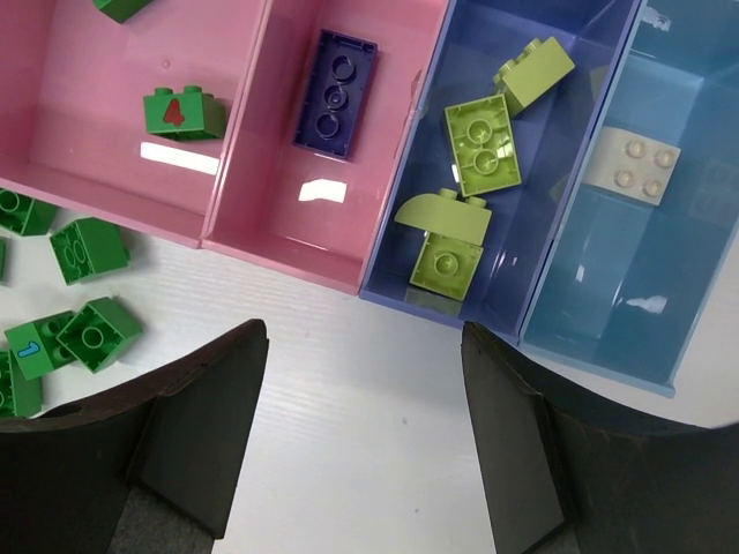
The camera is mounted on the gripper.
If I drag the dark purple brick at (336,91) straight away from the beige brick at (635,167), which way does it move in the image, left or right?
Answer: Left
For someone facing the camera, would it be right to tell them the beige brick at (635,167) is on their right compared to the dark purple brick at (336,91)?
Answer: No
